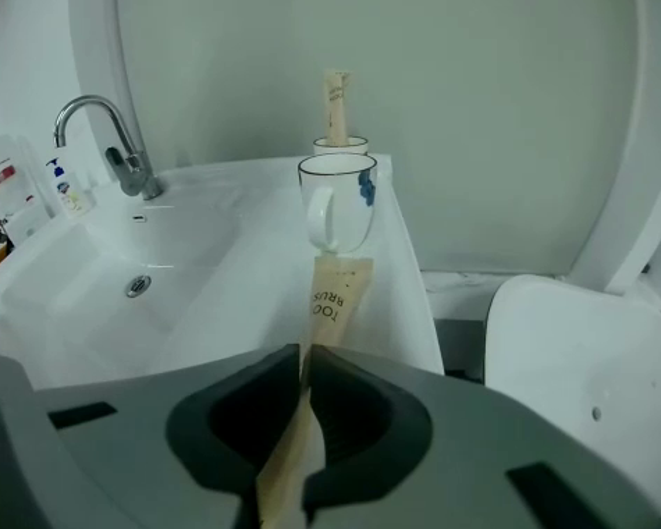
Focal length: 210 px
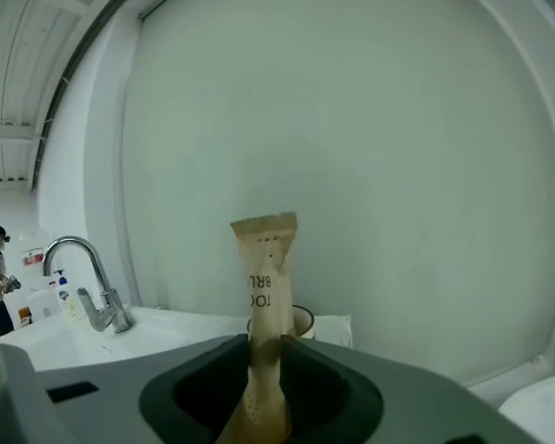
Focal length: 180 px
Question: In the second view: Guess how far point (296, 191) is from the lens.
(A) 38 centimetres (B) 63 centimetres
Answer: (A) 38 centimetres

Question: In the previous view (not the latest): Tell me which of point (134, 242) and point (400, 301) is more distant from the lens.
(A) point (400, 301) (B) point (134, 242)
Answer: (B) point (134, 242)

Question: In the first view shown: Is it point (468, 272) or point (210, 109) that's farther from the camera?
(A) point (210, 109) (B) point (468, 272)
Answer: (B) point (468, 272)

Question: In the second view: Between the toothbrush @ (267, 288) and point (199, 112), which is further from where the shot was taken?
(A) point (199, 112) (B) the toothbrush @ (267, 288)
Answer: (A) point (199, 112)

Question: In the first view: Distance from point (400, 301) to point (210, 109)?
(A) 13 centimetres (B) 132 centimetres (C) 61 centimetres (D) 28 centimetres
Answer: (C) 61 centimetres

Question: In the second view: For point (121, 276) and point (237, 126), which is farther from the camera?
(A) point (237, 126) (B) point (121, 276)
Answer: (B) point (121, 276)

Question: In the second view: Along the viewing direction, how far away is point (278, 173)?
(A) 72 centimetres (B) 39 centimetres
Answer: (B) 39 centimetres

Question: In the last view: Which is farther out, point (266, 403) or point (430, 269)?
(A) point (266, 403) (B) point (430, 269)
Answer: (B) point (430, 269)

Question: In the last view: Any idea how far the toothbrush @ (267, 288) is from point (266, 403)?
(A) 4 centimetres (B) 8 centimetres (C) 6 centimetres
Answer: (B) 8 centimetres

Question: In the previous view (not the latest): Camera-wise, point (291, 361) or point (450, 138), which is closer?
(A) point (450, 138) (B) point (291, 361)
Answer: (B) point (291, 361)

